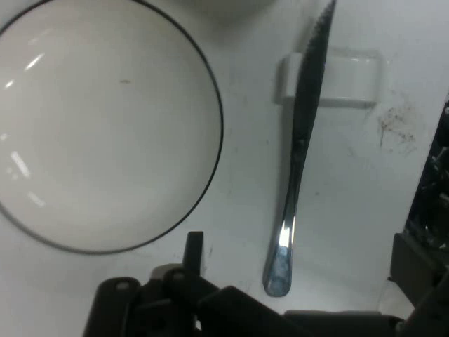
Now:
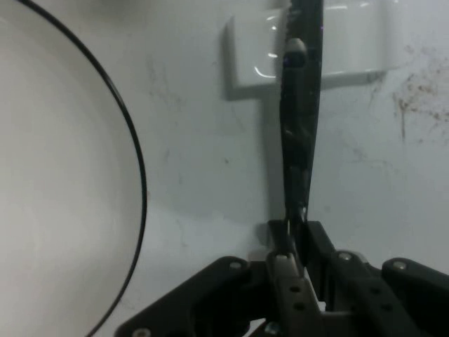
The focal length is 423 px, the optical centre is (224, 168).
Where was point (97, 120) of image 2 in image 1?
[194, 102]
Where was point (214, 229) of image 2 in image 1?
[251, 184]
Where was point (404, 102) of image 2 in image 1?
[384, 124]
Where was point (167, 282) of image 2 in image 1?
[215, 213]
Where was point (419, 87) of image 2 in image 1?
[396, 116]
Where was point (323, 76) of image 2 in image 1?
[337, 99]
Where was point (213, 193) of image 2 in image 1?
[255, 160]
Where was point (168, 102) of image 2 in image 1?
[238, 98]
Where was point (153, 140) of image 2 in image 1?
[224, 121]
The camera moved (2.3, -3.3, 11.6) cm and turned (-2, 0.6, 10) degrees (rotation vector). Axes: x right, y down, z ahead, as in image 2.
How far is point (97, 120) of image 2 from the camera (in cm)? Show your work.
Match in image 1: (194, 102)
Lens distortion: small
Without the rotation = (194, 102) rotated by (2, -0.6, -10) degrees = (177, 93)
Parallax in x = 177 − 97 = 80 px
Pixels from centre = 177 − 224 = -47 px
Depth = (focal length × move right − pixels from centre × move ahead) / parallax = (423 × 2.3 − (-47) × 11.6) / 80 = (972.9 − (-545.2)) / 80 = 1518.1 / 80 = 19.0 cm
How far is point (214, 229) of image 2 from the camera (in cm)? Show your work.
Match in image 1: (251, 184)
Lens distortion: small
Without the rotation = (251, 184) rotated by (2, -0.6, -10) degrees = (248, 165)
Parallax in y = 165 − 229 = -64 px
Pixels from centre = 165 − 168 = -3 px
Depth = (focal length × move down − pixels from centre × move ahead) / parallax = (423 × (-3.3) − (-3) × 11.6) / (-64) = (-1395.9 − (-34.8)) / (-64) = -1361.1 / (-64) = 21.3 cm
